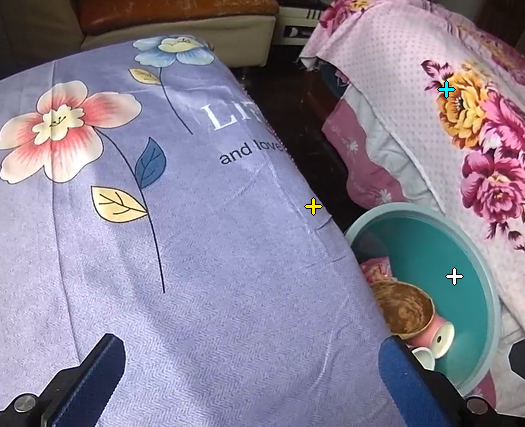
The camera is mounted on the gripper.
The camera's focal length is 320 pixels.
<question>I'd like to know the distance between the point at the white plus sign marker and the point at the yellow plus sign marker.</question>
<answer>Roughly 10.5in</answer>
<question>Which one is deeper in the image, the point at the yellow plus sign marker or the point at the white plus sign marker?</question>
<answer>The point at the white plus sign marker</answer>
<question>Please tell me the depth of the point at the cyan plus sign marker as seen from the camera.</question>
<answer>Roughly 17.0in</answer>
